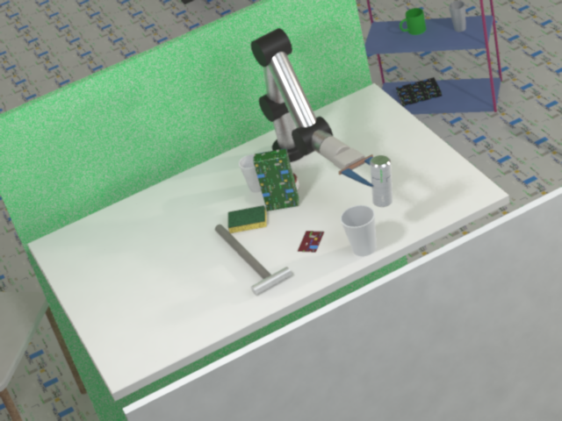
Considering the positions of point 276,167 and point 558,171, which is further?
point 558,171

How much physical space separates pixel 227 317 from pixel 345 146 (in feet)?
1.82

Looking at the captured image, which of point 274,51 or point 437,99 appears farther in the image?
point 437,99

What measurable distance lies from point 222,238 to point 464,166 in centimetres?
70.4

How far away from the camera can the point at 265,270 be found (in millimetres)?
3377

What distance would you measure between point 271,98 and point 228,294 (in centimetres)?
61.5

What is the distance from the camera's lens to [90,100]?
364.1cm

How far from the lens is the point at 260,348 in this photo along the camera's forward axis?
2.96 meters

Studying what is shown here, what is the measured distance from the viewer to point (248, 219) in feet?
11.68

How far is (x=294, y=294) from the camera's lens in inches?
130.65

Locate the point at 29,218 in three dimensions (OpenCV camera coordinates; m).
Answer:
(-0.733, 0.024, 3.745)

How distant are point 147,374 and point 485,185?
1050 millimetres

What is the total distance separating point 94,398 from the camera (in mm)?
4193

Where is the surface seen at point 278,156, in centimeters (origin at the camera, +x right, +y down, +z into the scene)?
(-0.6, -14.7, 350.2)

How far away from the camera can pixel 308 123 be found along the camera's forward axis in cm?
350.0

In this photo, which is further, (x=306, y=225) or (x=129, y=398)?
(x=129, y=398)

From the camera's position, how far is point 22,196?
3.70 meters
